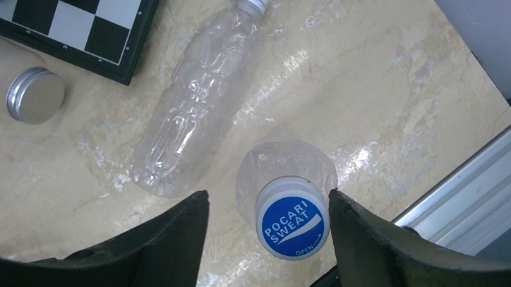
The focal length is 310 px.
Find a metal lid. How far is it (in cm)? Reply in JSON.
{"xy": [36, 91], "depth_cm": 26.9}
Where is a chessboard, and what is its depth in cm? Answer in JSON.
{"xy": [84, 24], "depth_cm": 28.9}
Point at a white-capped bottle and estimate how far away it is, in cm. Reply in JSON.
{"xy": [200, 99], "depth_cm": 26.1}
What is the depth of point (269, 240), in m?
0.118
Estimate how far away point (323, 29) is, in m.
0.316
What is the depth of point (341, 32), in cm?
31.7
